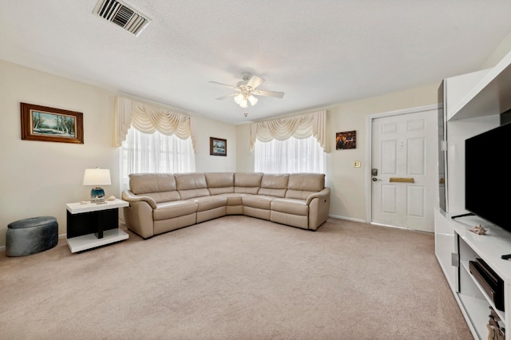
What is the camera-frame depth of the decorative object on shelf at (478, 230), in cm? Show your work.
Edge pixels: (470, 228), (486, 234)
Physical size across the line of sight ≈ 12.2 cm
Apparent size = √((486 - 470)² + (234 - 228)²) = 17 px
Focal length ≈ 190 px
Depth = focal length · physical size / apparent size = 190 · 12.2 / 17 = 136.4 cm
